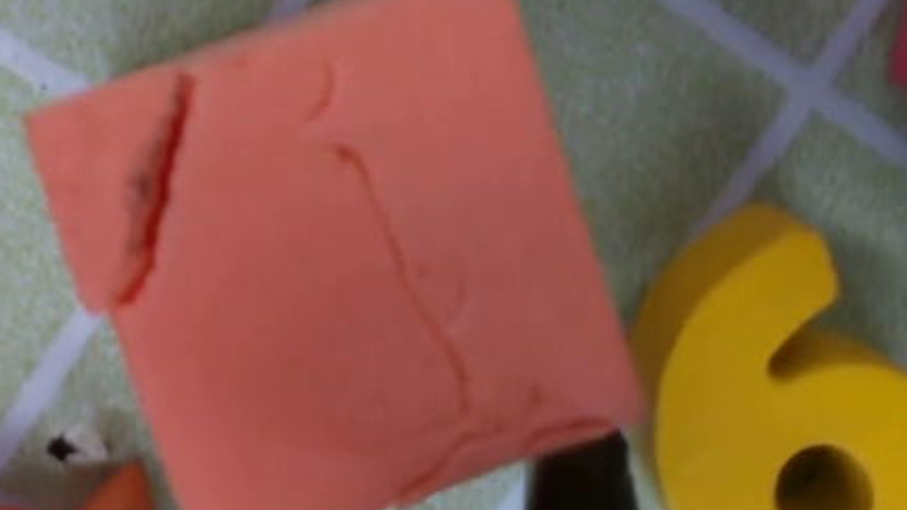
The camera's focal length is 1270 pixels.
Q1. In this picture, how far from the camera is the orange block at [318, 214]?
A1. 0.090 m, roughly.

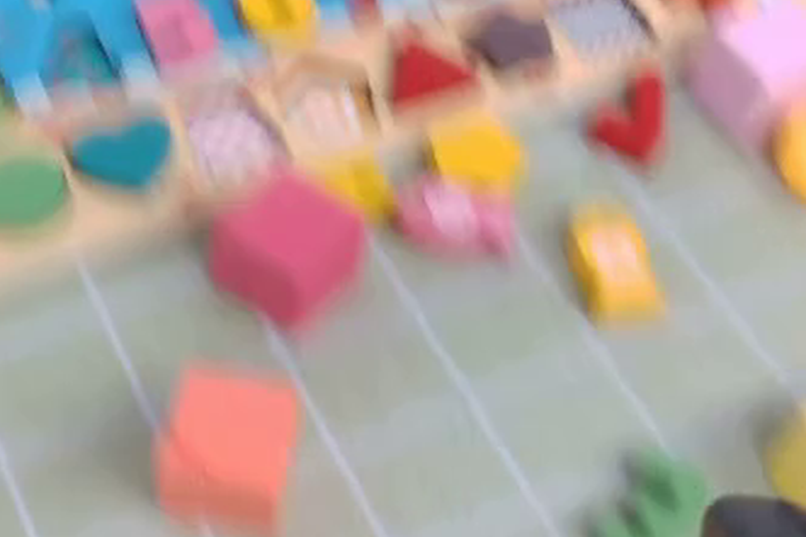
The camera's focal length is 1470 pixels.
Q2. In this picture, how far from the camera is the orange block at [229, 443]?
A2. 0.414 m, roughly.

